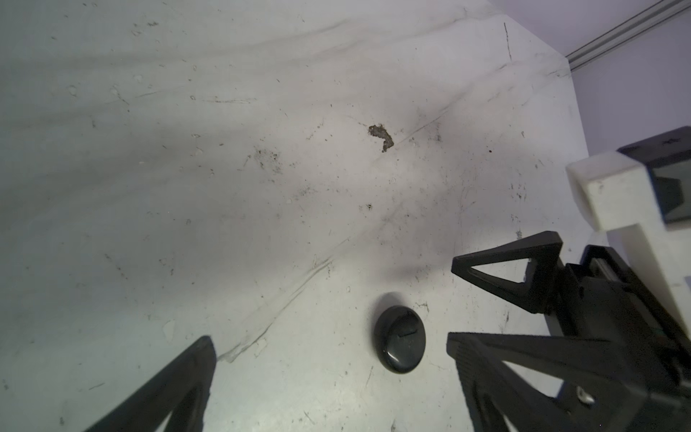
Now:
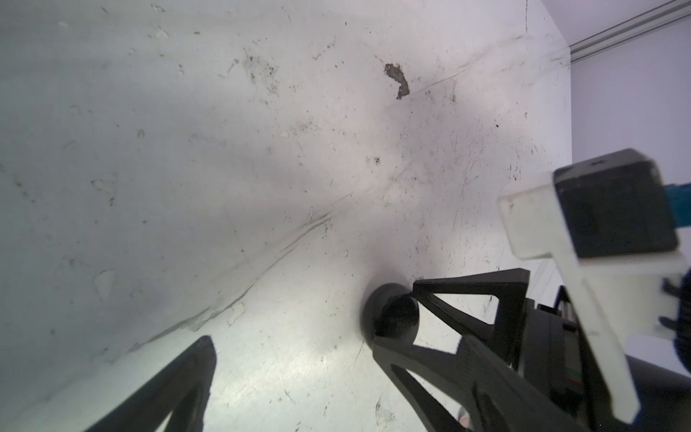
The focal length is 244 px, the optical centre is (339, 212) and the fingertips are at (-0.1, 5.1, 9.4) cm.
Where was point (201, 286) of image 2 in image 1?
[233, 327]
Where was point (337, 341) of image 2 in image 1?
[347, 367]
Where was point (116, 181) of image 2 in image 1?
[174, 257]
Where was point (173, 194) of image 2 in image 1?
[210, 261]
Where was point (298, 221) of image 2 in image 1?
[305, 268]
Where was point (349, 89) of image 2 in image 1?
[338, 155]
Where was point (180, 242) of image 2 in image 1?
[217, 295]
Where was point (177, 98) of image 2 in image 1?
[211, 192]
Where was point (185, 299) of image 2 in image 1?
[222, 338]
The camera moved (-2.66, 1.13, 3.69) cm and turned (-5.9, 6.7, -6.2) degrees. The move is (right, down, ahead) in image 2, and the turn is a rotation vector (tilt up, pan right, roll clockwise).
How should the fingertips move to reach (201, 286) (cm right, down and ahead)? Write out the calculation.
Match in image 1: (233, 327)
Lens distortion: small, but non-square pixels can throw off triangulation
Estimated depth ~ 12.1 cm
Right of the camera ~ -6.8 cm
Down from the camera ~ 3.4 cm
From the fingertips = (right, down, depth) - fingertips = (-6.8, 3.4, 12.1) - (-0.1, 5.1, 9.4) = (-6.7, -1.7, 2.7) cm
Between the fingers? no
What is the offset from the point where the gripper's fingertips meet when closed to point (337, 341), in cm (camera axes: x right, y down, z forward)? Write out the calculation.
Match in image 1: (347, 367)
Lens distortion: small
Corrected for the turn = (347, 367) rotated by (5.9, -6.7, 6.2) degrees = (304, 333)
Disparity in x = 304 - 337 = -33 px
Pixels from centre = 304 - 339 = -35 px
Depth = (focal length * move right - pixels from centre * move ahead) / disparity = (244 * (-2.66) - (-35) * 3.69) / (-33) = (-649.04 - (-129.15)) / (-33) = -519.89 / (-33) = 15.8 cm
Right of the camera ~ -0.1 cm
Down from the camera ~ 7.8 cm
From the fingertips = (right, down, depth) - fingertips = (-0.1, 7.8, 15.8) - (-0.1, 5.1, 9.4) = (0.0, 2.7, 6.4) cm
Between the fingers? no
